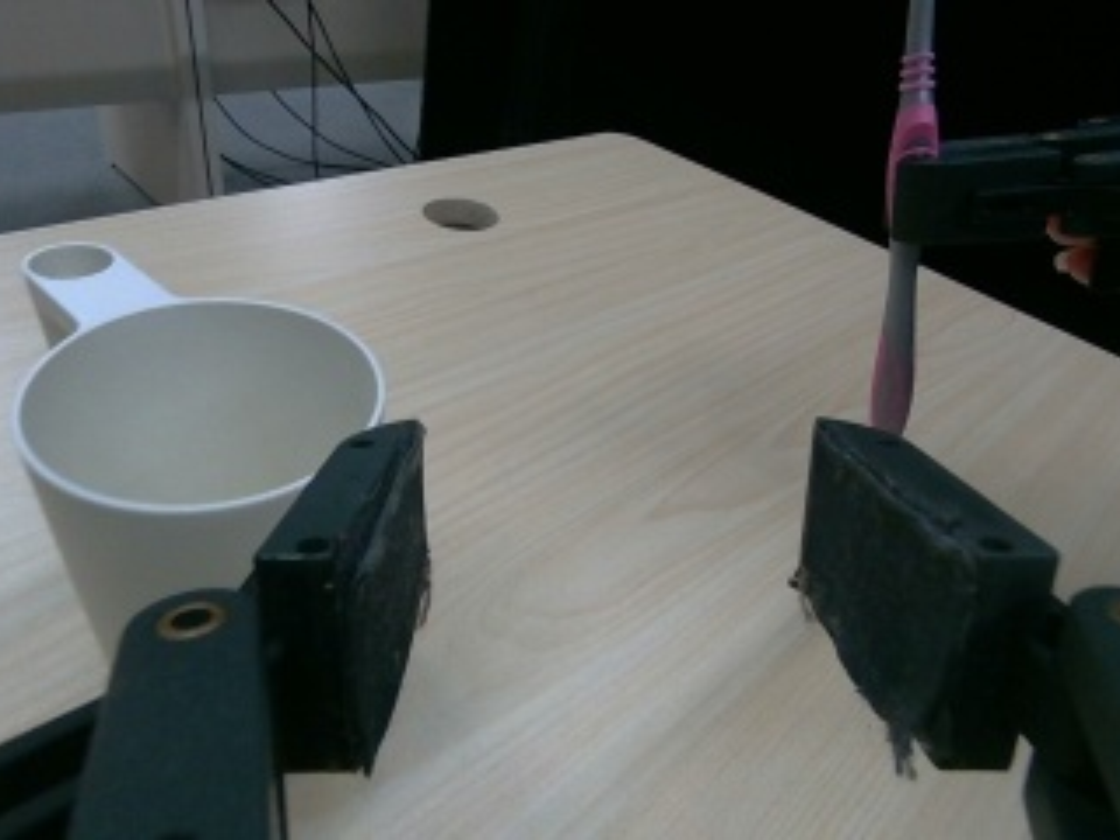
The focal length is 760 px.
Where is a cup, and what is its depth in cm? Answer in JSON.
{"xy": [190, 421], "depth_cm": 20.5}
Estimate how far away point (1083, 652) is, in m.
0.061
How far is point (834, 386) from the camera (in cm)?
38.9
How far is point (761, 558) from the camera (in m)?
0.286
